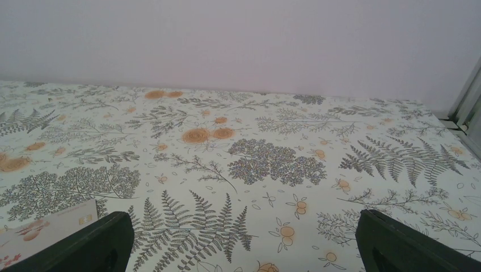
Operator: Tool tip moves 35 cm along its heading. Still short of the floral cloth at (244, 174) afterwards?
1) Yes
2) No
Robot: 2
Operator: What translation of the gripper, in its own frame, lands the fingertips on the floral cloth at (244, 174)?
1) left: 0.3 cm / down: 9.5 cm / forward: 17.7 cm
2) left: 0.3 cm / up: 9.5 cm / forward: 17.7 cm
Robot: 1
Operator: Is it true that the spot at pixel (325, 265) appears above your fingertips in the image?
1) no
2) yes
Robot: 1
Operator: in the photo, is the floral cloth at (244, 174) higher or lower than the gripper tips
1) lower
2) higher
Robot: 2
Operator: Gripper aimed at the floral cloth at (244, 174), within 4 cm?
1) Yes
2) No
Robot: 2
